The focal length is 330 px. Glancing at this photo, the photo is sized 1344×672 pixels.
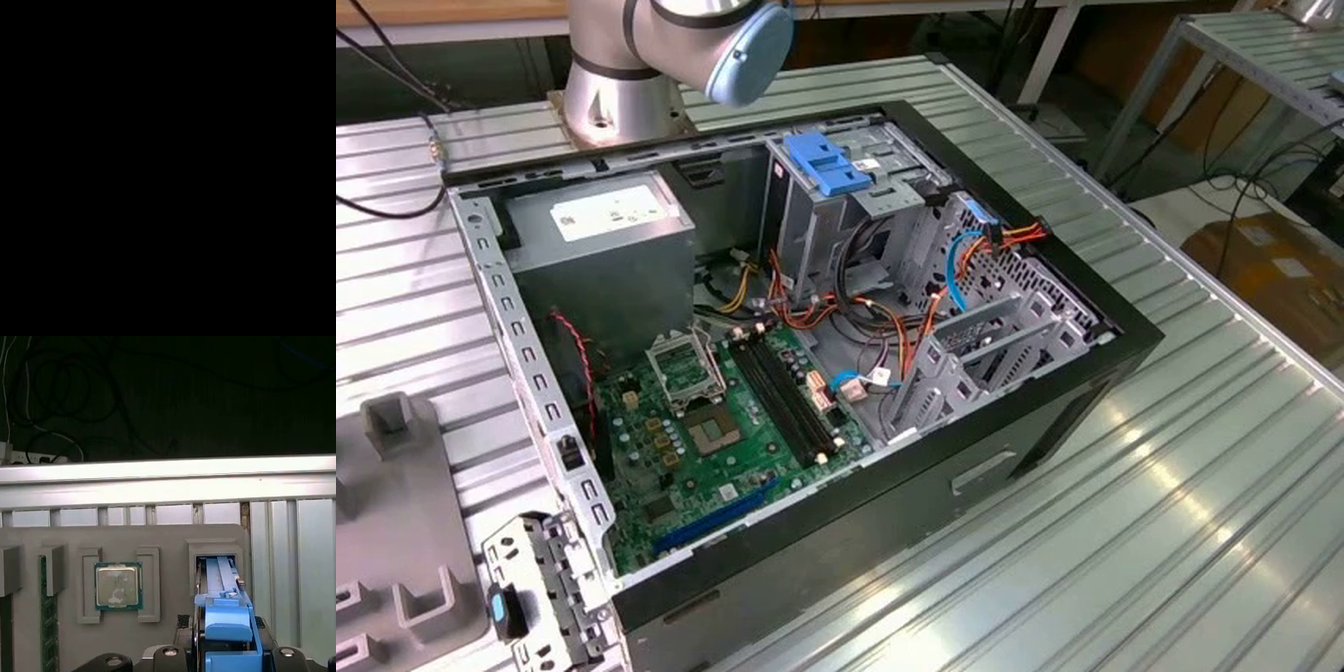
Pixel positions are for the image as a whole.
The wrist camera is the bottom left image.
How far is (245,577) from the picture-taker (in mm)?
275

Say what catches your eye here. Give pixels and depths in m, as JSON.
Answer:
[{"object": "disk", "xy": [220, 576], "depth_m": 0.192}, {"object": "tray", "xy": [104, 536], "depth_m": 0.277}]

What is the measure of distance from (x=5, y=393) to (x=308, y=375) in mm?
1041

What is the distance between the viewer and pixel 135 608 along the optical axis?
0.871 feet

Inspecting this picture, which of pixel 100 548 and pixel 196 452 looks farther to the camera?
pixel 196 452

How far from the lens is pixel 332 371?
1073 millimetres

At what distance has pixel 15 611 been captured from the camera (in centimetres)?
28.2

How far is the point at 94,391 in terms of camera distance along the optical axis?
1.14m

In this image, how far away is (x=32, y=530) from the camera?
0.28 metres

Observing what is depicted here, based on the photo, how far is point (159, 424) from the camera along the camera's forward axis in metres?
1.12

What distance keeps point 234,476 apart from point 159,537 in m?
0.08

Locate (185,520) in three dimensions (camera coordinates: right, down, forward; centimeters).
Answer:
(1.6, 1.4, 27.9)

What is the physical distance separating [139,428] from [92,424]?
0.528 feet

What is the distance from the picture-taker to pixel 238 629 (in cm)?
11.9

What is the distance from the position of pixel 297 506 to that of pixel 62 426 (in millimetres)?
1026

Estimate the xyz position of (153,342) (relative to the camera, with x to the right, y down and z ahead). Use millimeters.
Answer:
(-48, -547, 1111)

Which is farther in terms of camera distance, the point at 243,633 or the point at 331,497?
the point at 331,497

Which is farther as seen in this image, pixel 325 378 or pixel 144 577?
pixel 325 378
